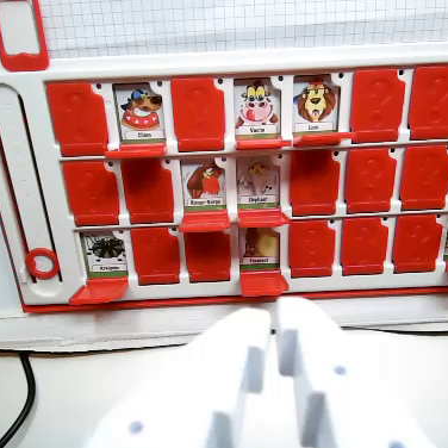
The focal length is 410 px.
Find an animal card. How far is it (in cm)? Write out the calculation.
Position in the image: (140, 106)
Edge pixels: (118, 115), (162, 112)
Apparent size = √((162 - 118)² + (115 - 112)²) = 44 px
Physical size ≈ 2.4 cm
Depth = focal length × physical size / apparent size = 410 × 2.4 / 44 = 22.4 cm
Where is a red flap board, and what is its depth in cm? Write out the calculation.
Position in the image: (198, 100)
Edge pixels: (173, 115), (224, 112)
Apparent size = √((224 - 173)² + (115 - 112)²) = 51 px
Physical size ≈ 2.8 cm
Depth = focal length × physical size / apparent size = 410 × 2.8 / 51 = 22.5 cm
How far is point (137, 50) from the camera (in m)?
0.213
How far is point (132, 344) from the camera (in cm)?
26.8
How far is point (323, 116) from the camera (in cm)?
22.9
